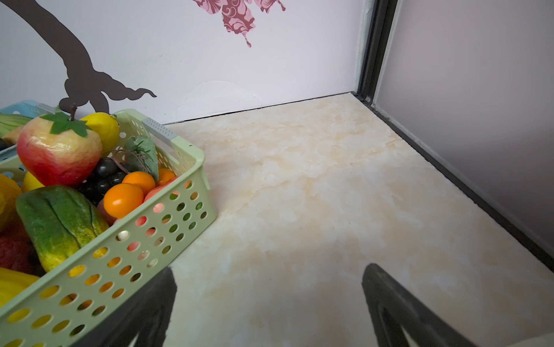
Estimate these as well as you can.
### Distance, please: fingertips to the pale green basket @ (125, 264). Give it in mm. Roughly is fine. Digits only.
133

